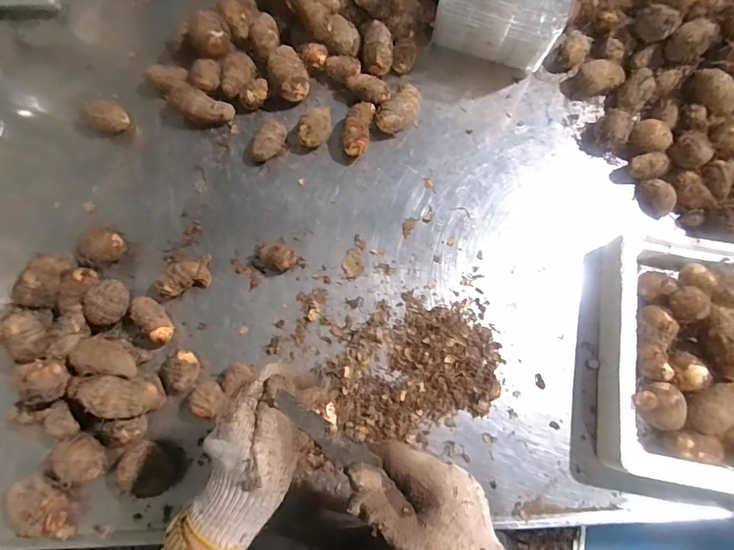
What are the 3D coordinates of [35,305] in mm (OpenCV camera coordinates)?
(-407, 37, 504)

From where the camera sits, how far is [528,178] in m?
0.602

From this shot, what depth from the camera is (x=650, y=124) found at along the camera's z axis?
57.6 cm

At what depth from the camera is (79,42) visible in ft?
2.248

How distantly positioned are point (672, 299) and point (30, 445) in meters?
0.790

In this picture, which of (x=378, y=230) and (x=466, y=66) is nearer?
(x=378, y=230)

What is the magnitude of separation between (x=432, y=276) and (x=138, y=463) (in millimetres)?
419

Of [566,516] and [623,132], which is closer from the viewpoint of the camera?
[566,516]

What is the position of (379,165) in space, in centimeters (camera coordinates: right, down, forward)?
(1.8, -16.2, 60.5)

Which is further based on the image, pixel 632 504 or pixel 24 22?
pixel 24 22

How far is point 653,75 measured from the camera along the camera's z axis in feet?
1.984

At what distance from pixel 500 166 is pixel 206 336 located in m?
0.480

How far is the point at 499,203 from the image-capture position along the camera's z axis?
0.592m

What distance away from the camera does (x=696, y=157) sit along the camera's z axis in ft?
1.808

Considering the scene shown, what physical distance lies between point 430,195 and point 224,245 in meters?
0.300

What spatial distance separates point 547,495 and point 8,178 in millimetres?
869

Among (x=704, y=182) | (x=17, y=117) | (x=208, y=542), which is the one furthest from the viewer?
(x=17, y=117)

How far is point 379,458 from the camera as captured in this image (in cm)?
33.3

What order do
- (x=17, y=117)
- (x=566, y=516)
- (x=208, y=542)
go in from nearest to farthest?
(x=208, y=542) → (x=566, y=516) → (x=17, y=117)

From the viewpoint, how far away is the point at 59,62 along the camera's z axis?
2.198 ft

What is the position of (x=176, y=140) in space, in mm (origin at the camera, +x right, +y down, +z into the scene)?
(-283, -200, 611)

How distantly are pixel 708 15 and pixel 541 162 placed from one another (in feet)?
0.957

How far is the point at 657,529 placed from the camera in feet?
3.862
